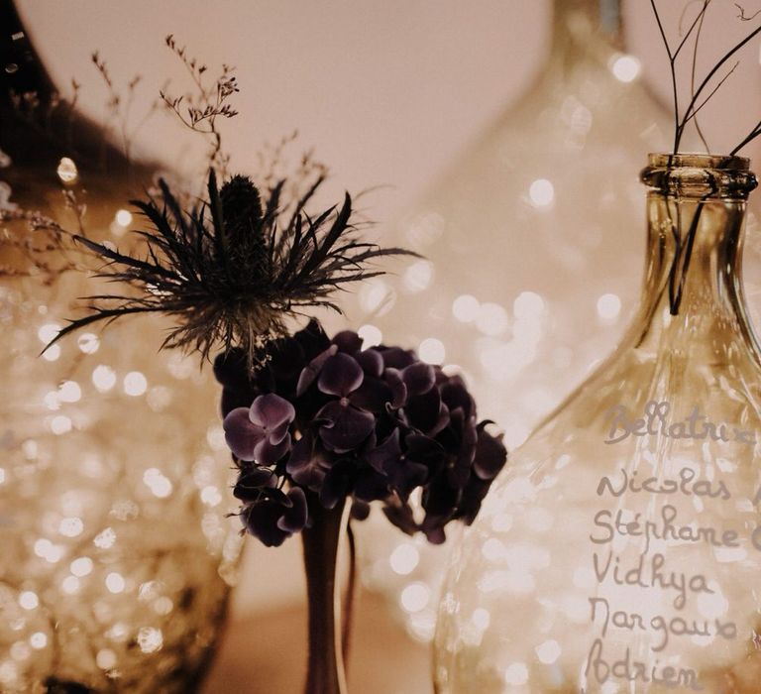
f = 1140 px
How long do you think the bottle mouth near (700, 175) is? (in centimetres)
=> 4.6cm
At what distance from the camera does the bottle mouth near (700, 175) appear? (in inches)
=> 17.5in
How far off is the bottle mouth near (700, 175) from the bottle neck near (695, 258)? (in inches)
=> 1.4in
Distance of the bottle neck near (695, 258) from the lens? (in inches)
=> 18.1in
